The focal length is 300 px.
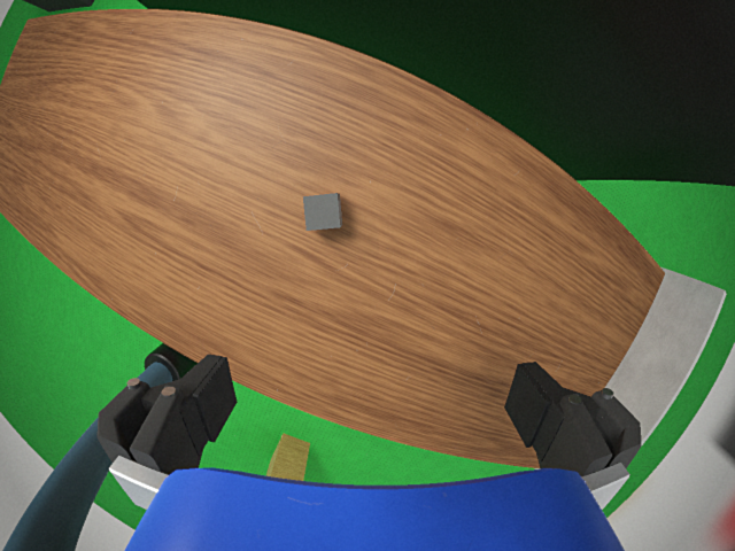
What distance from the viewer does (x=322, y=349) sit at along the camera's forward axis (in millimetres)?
468

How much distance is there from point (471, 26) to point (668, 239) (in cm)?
182.4

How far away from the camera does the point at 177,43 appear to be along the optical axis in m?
0.33

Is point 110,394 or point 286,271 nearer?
point 286,271

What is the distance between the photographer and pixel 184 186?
39.7 cm

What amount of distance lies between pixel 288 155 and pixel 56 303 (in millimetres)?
2112

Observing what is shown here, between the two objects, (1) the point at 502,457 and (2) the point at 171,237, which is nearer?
(2) the point at 171,237

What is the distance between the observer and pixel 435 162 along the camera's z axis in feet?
1.31

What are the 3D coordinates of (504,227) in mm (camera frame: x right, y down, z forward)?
(211, -73, 425)

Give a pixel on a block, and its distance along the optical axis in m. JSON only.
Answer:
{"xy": [323, 211], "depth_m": 0.371}

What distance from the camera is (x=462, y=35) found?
1.695 ft

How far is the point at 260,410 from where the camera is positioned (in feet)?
4.46

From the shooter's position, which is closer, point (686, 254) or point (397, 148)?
point (397, 148)

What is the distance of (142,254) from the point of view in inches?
16.57

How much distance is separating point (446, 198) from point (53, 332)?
8.292 ft

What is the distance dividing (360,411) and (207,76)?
62.7 centimetres

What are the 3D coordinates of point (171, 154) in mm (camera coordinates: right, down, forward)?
(-314, -194, 382)

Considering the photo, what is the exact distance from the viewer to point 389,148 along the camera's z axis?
1.293 ft
